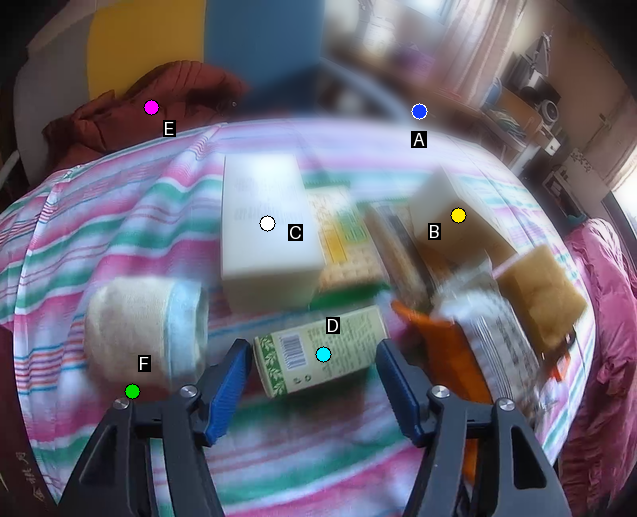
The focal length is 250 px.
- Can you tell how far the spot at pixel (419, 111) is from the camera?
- 75.0 cm
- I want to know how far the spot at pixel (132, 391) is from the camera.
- 10.2 cm
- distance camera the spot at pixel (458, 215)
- 14.6 cm
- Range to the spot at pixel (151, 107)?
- 30.1 cm
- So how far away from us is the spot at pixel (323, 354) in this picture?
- 11.3 cm
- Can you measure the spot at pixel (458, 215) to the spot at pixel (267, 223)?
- 12.9 cm
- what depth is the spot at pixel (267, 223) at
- 12.0 cm
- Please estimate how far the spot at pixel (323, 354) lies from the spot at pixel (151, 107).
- 50.9 cm
